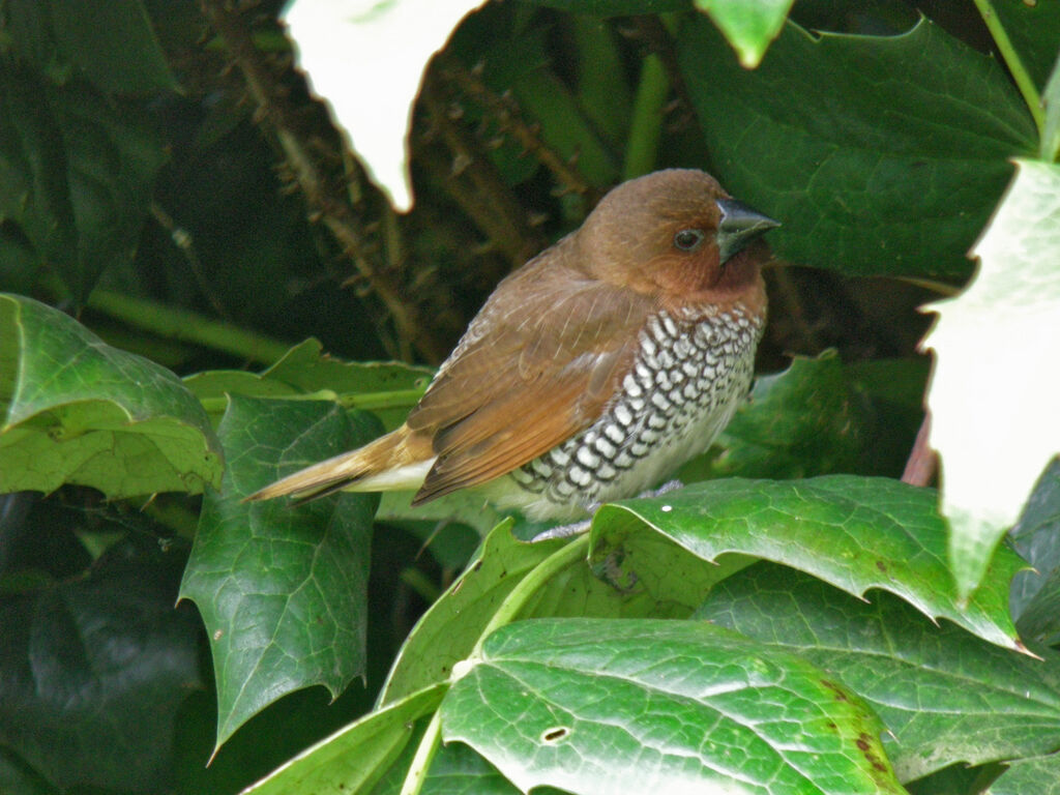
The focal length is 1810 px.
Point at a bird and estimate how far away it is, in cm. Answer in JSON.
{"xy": [586, 363], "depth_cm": 34.2}
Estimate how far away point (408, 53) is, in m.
0.205
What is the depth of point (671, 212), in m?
0.355
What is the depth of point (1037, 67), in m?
0.282
